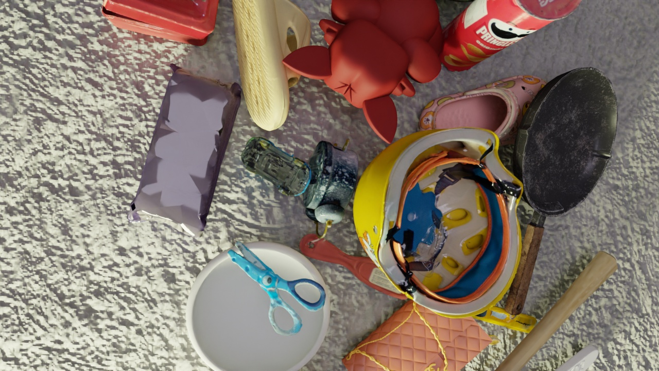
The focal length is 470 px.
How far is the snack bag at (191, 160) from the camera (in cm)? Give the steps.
Edges: (206, 78), (166, 222)
Physical size across the view ≈ 18.9 cm
Apparent size = sqrt((206 - 166)^2 + (222 - 78)^2) = 149 px
Distance = focal length * physical size / apparent size = 470 * 18.9 / 149 = 59.6 cm
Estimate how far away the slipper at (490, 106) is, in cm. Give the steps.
Edges: (418, 122), (545, 84)
Physical size across the view ≈ 17.8 cm
Apparent size = sqrt((545 - 418)^2 + (122 - 84)^2) = 133 px
Distance = focal length * physical size / apparent size = 470 * 17.8 / 133 = 62.9 cm
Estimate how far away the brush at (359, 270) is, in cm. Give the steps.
Edges: (299, 245), (406, 297)
Physical size across the view ≈ 16.3 cm
Apparent size = sqrt((406 - 299)^2 + (297 - 245)^2) = 119 px
Distance = focal length * physical size / apparent size = 470 * 16.3 / 119 = 64.4 cm
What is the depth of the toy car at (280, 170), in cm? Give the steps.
Edges: (244, 148), (307, 187)
Physical size across the view ≈ 9.6 cm
Apparent size = sqrt((307 - 244)^2 + (187 - 148)^2) = 74 px
Distance = focal length * physical size / apparent size = 470 * 9.6 / 74 = 61.0 cm
